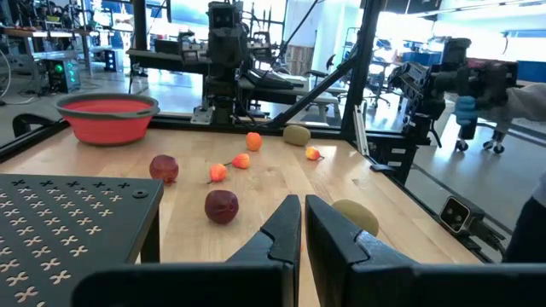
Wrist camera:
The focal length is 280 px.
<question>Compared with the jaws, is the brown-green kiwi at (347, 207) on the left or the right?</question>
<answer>Right.</answer>
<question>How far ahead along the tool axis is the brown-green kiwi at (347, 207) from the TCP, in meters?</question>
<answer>Close to 0.234 meters.</answer>
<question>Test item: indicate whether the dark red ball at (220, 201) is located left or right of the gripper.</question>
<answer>The answer is left.</answer>
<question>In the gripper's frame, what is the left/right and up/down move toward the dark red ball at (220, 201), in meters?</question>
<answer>The in-plane displacement from the gripper axis to the dark red ball at (220, 201) amounts to 0.084 meters left and 0.128 meters down.</answer>
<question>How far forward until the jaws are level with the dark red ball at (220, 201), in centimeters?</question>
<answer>The dark red ball at (220, 201) is 23.0 centimeters ahead.</answer>
